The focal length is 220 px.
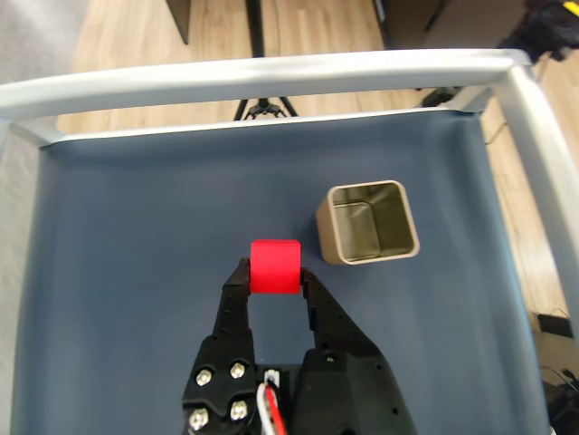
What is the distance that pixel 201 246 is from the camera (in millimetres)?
276

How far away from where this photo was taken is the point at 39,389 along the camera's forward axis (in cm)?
24.8

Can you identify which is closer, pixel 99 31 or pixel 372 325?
pixel 372 325

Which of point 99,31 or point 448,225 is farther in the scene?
point 99,31

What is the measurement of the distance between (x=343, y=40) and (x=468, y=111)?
3.833 feet

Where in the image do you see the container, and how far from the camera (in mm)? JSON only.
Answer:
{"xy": [368, 222], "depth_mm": 288}

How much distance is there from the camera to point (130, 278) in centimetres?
26.6

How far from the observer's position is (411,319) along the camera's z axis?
0.274 m

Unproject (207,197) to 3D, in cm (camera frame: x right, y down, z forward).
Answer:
(-9.8, -2.6, 29.0)

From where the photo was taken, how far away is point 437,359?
264 mm

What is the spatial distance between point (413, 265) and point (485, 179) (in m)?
0.155

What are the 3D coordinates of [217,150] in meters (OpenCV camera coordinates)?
(-0.089, -0.090, 0.301)

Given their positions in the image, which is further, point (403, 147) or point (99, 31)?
point (99, 31)

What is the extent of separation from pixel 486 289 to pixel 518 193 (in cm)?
110.4

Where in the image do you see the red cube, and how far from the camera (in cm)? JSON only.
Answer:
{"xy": [274, 266], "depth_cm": 14.0}

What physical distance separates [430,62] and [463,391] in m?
0.375

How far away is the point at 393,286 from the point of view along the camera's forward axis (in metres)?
0.281

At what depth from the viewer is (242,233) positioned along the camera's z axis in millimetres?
279

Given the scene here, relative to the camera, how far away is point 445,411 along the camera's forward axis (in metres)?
0.250
